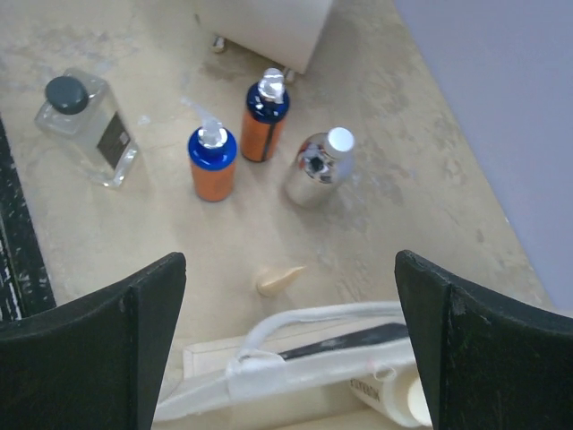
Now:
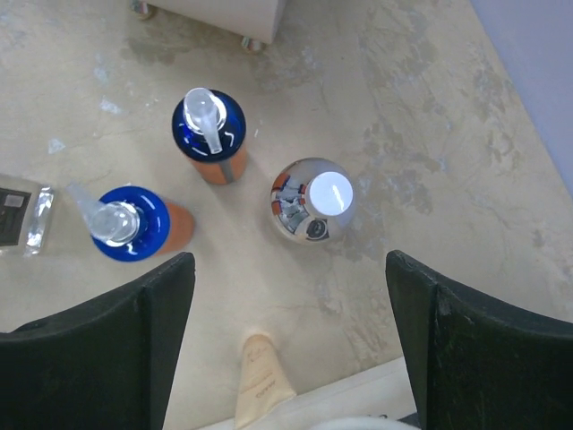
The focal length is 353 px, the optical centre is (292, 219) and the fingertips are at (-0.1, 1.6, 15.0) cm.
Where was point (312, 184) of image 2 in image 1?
[330, 133]
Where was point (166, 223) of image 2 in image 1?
[234, 151]
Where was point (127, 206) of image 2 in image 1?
[219, 127]
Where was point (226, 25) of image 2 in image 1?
[276, 57]
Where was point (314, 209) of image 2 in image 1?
[332, 147]
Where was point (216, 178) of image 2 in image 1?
[257, 149]
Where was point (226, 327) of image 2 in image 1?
[246, 264]
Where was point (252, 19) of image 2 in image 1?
[295, 51]
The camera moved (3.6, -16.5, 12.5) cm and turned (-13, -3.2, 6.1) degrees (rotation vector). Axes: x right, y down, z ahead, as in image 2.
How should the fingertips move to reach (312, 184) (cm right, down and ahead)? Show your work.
In image 1: (330, 133)
Lens distortion: small
Without the rotation = (330, 133) rotated by (13, 3.2, -6.1) degrees = (340, 35)
Parallax in y = 35 − 184 = -149 px
Pixels from centre = 35 − 219 = -184 px
Depth = (focal length × move down − pixels from centre × move ahead) / parallax = (353 × (-16.5) − (-184) × 12.5) / (-149) = (-5824.5 − (-2300)) / (-149) = -3524.5 / (-149) = 23.7 cm
Right of the camera = (x − centre x) × depth / focal length = (312 − 292) × 23.7 / 353 = 1.3 cm
Down from the camera = (y − centre y) × depth / focal length = (184 − 219) × 23.7 / 353 = -2.3 cm
Offset = (right, down, depth) − fingertips = (1.3, -2.3, 23.7) − (-0.1, 1.6, 15.0) = (1.4, -3.9, 8.7) cm
Between the fingers? no
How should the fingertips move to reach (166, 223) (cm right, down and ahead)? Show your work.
In image 1: (234, 151)
Lens distortion: small
Without the rotation = (234, 151) rotated by (13, 3.2, -6.1) degrees = (239, 70)
Parallax in y = 70 − 223 = -153 px
Pixels from centre = 70 − 219 = -149 px
Depth = (focal length × move down − pixels from centre × move ahead) / parallax = (353 × (-16.5) − (-149) × 12.5) / (-153) = (-5824.5 − (-1862.5)) / (-153) = -3962 / (-153) = 25.9 cm
Right of the camera = (x − centre x) × depth / focal length = (166 − 292) × 25.9 / 353 = -9.2 cm
Down from the camera = (y − centre y) × depth / focal length = (223 − 219) × 25.9 / 353 = 0.3 cm
Offset = (right, down, depth) − fingertips = (-9.2, 0.3, 25.9) − (-0.1, 1.6, 15.0) = (-9.1, -1.3, 10.9) cm
Between the fingers? no
